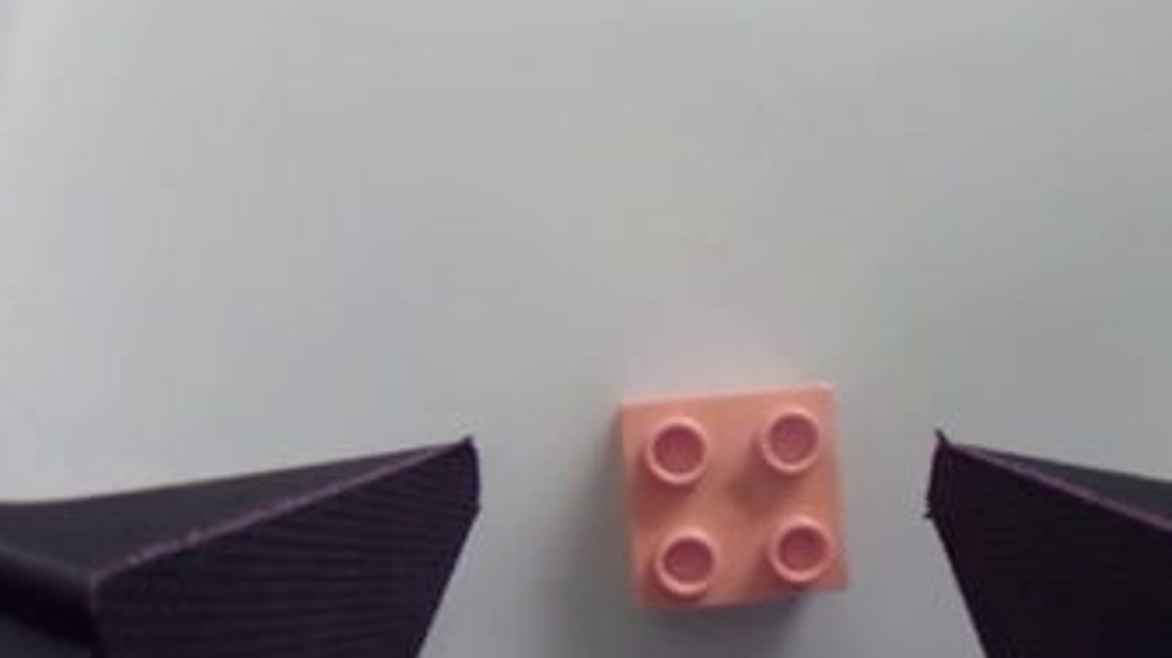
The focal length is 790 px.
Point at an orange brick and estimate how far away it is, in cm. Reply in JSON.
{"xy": [736, 498], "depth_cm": 10.8}
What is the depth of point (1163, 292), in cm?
14.2
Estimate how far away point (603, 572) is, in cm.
12.4
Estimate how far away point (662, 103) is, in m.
0.14
